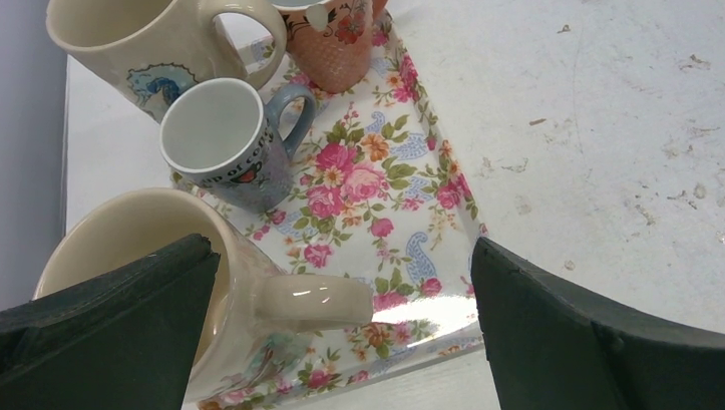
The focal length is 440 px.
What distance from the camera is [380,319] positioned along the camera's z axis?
0.945 ft

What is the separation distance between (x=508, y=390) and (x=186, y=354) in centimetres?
9.0

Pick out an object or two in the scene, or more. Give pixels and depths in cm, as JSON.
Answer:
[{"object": "large cream cup", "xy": [121, 236], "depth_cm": 20.4}, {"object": "salmon-pink cup", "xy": [337, 40], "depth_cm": 29.6}, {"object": "small grey cup", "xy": [217, 135], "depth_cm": 29.3}, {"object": "floral tray", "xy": [402, 251], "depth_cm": 30.3}]

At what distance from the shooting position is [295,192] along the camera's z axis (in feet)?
1.094

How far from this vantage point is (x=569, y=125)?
320 millimetres

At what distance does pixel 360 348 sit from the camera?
0.929 feet

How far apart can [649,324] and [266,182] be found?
24.3 cm

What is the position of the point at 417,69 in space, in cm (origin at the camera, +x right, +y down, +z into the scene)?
(4.6, -11.4, 36.3)

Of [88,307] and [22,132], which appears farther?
[22,132]

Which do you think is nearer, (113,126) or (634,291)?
(634,291)

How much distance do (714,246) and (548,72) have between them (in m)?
0.164

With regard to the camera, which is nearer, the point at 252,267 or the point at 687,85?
the point at 252,267

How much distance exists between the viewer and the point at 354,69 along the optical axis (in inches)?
13.41

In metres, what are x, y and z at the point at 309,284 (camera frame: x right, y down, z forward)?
(-0.023, 0.033, 0.185)

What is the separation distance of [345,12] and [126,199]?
0.577 feet

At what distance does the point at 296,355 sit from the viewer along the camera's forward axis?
0.282 meters

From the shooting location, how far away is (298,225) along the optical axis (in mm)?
323

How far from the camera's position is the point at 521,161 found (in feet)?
1.037
